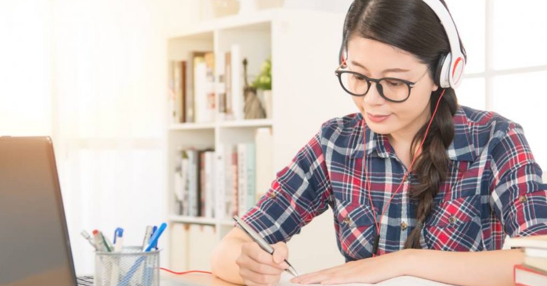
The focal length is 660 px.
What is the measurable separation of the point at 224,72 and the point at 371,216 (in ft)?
5.03

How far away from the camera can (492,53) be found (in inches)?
107

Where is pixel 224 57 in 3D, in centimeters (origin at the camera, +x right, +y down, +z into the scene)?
(-22, -38, 296)

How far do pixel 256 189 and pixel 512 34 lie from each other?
1.24m

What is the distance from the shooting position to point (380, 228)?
1.57m

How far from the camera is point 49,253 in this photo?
0.97m

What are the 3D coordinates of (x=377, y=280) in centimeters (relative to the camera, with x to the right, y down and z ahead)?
(19, 25, 121)

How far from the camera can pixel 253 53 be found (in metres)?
3.00

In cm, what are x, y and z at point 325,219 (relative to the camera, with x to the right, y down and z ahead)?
(21, 32, 274)

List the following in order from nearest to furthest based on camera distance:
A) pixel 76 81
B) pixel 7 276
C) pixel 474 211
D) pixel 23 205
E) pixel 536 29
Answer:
1. pixel 23 205
2. pixel 7 276
3. pixel 474 211
4. pixel 536 29
5. pixel 76 81

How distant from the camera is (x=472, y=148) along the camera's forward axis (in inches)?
60.0

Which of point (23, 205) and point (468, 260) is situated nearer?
point (23, 205)

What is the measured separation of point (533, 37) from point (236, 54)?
1229mm

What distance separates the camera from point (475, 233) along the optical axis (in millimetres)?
1520

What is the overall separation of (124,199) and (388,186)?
1.96 metres

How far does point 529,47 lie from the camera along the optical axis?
2.60m

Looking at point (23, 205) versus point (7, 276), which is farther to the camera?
point (7, 276)

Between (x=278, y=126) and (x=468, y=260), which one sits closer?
(x=468, y=260)

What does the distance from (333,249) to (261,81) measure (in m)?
0.77

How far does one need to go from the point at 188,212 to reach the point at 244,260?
1935mm

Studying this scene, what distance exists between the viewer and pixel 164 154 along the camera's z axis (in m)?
3.21

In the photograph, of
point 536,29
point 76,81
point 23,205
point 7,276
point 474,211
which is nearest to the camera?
point 23,205

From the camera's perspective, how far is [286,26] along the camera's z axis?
2727 mm
